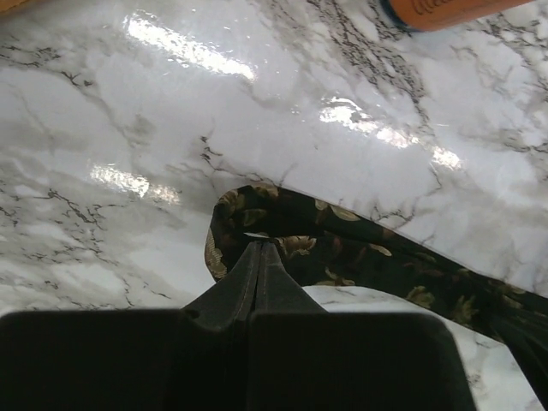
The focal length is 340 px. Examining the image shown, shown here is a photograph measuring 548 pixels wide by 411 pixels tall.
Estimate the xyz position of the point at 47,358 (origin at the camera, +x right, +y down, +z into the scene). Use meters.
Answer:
(-0.022, 0.014, 0.031)

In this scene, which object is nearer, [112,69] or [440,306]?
[112,69]

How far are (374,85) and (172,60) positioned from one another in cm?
11.6

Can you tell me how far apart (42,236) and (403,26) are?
0.803 ft

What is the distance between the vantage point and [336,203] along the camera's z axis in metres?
0.219

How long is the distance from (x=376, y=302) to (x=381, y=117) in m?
0.133

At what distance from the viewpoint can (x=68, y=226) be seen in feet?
0.652

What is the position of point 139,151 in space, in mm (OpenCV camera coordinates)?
(-78, -33, 191)

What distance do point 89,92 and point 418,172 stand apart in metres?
0.202

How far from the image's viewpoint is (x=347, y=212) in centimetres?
22.1

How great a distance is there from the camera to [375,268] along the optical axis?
0.229m

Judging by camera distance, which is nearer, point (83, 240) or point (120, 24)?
point (120, 24)

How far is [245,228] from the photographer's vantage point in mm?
209

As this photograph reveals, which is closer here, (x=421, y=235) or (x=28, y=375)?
(x=28, y=375)

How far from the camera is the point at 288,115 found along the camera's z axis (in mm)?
197

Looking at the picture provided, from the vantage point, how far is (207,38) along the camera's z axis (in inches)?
7.00

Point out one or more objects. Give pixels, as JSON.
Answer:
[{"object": "tie", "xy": [342, 244]}]

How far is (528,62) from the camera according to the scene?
0.682ft
